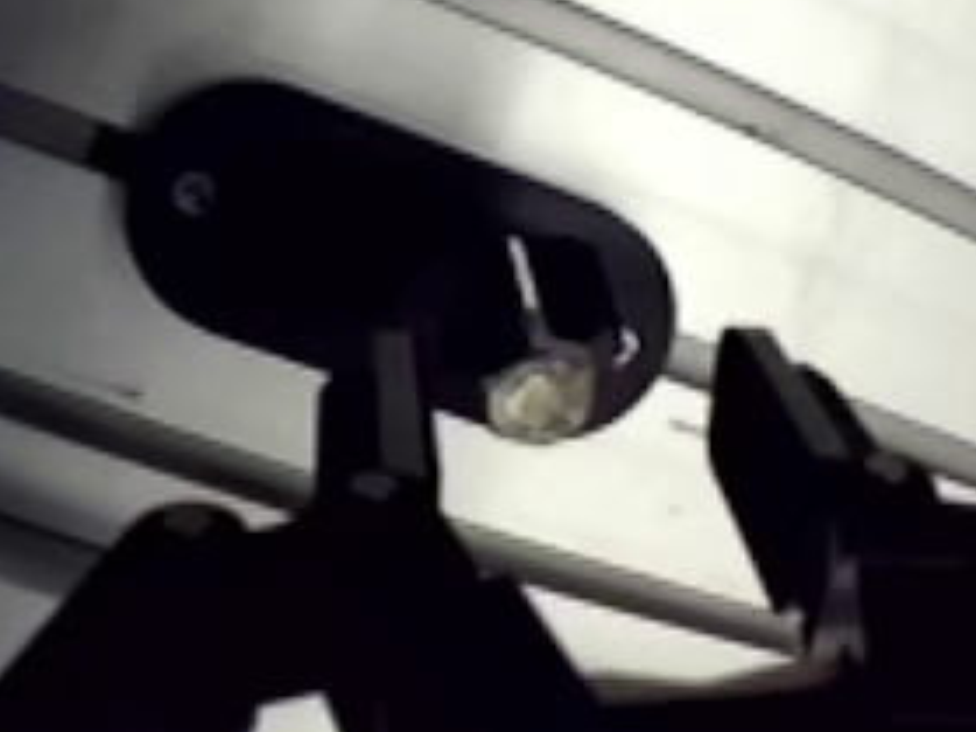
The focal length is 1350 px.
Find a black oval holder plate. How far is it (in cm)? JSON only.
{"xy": [320, 225], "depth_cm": 23.1}
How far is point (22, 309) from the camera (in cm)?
24.2
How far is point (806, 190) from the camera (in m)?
0.252
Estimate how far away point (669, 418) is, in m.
0.261
